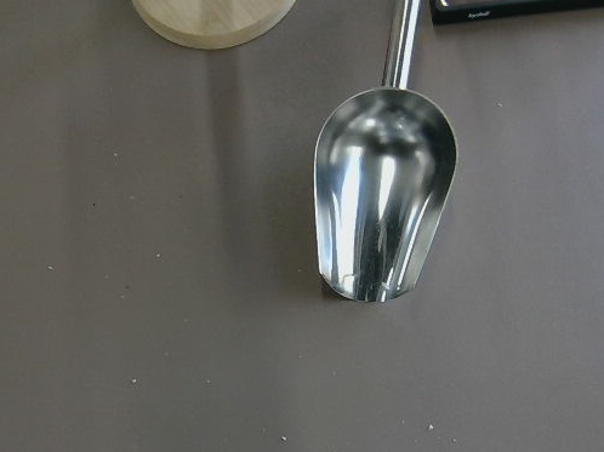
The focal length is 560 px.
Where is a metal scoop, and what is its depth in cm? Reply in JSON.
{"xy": [383, 210], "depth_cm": 40.2}
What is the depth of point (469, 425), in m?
0.390
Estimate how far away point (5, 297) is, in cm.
43.6
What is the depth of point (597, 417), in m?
0.384
